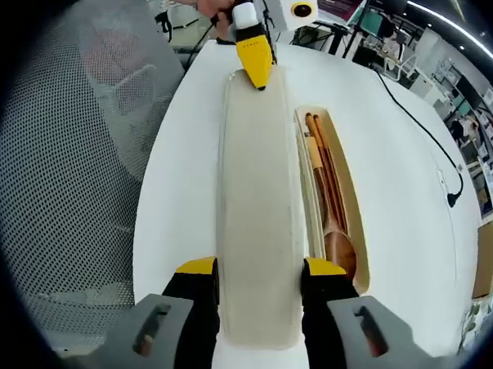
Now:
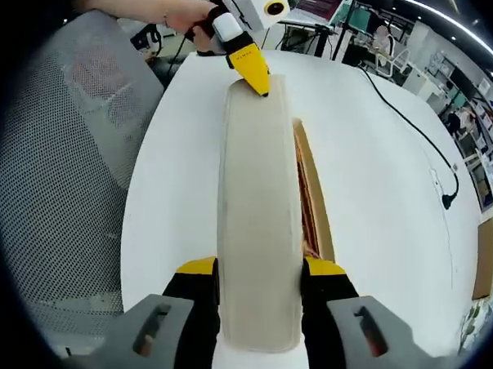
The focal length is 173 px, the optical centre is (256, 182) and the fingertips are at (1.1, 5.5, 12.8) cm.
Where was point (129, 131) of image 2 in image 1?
[145, 117]
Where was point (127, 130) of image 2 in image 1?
[143, 116]
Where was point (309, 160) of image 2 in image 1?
[336, 149]
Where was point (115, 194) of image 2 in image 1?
[128, 186]
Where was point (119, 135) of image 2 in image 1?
[135, 121]
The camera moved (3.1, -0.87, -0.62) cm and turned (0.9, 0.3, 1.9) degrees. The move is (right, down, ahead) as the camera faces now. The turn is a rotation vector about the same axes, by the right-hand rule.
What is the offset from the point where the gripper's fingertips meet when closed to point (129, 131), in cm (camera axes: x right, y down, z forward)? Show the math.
Same point in image 1: (145, 117)
Lens distortion: too large to triangulate
Depth by eye ≈ 21.3 cm
Right of the camera ≈ -20.3 cm
Down from the camera ≈ -8.3 cm
Offset = (right, down, depth) - fingertips = (-20.3, -8.3, 21.3) - (1.1, 5.5, 12.8) = (-21.4, -13.8, 8.5) cm
Between the fingers? no
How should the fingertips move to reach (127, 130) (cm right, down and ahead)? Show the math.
Same point in image 1: (143, 116)
Lens distortion: too large to triangulate
Depth by eye ≈ 21.0 cm
Right of the camera ≈ -20.5 cm
Down from the camera ≈ -8.4 cm
Offset = (right, down, depth) - fingertips = (-20.5, -8.4, 21.0) - (1.1, 5.5, 12.8) = (-21.6, -13.9, 8.2) cm
Between the fingers? no
